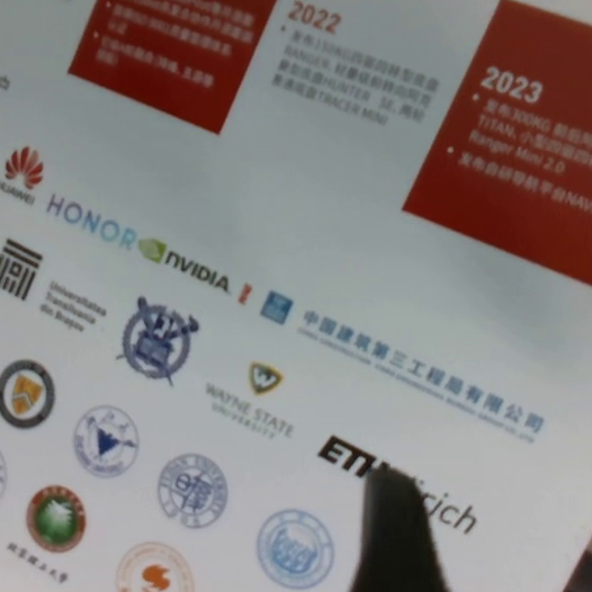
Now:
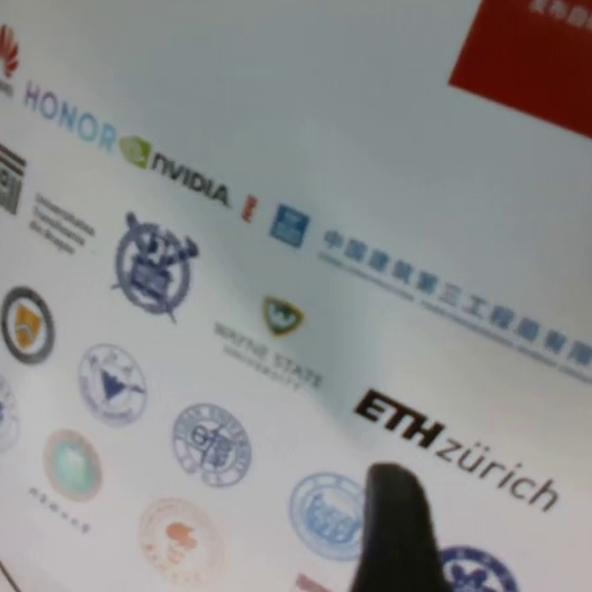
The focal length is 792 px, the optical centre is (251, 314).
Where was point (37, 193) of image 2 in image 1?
[51, 281]
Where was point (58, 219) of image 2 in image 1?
[71, 302]
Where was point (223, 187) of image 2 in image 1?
[224, 278]
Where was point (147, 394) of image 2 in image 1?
[138, 448]
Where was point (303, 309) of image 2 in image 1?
[282, 372]
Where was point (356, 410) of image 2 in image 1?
[320, 454]
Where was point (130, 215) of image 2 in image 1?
[141, 299]
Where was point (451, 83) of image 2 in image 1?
[403, 209]
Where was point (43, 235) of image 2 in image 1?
[54, 315]
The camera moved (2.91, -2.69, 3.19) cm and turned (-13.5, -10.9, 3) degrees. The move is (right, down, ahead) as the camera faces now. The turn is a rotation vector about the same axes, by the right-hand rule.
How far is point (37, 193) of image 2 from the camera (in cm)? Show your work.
Match in image 1: (51, 281)
Lens distortion: small
Corrected for the turn = (51, 281) rotated by (13.5, 10.9, -3) degrees = (196, 99)
Shift in x = 196 − 37 = 159 px
Pixels from centre = 196 − 251 = -55 px
Depth = (focal length × move right − pixels from centre × move ahead) ÷ shift = (792 × 2.91 − (-55) × 3.19) ÷ 159 = (2304.72 − (-175.45)) ÷ 159 = 2480.17 ÷ 159 = 15.6 cm
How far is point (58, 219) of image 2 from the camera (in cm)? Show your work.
Match in image 1: (71, 302)
Lens distortion: small
Corrected for the turn = (71, 302) rotated by (13.5, 10.9, -3) degrees = (217, 119)
Shift in x = 217 − 58 = 159 px
Pixels from centre = 217 − 251 = -34 px
Depth = (focal length × move right − pixels from centre × move ahead) ÷ shift = (792 × 2.91 − (-34) × 3.19) ÷ 159 = (2304.72 − (-108.46)) ÷ 159 = 2413.18 ÷ 159 = 15.2 cm
